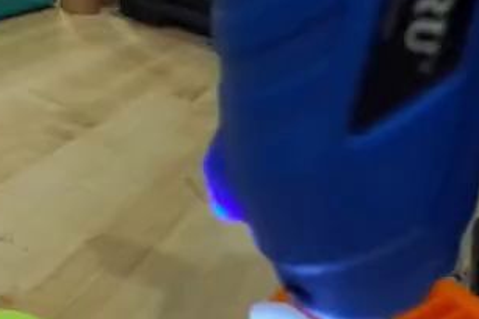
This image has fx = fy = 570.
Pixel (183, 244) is 0.000 m above the table.
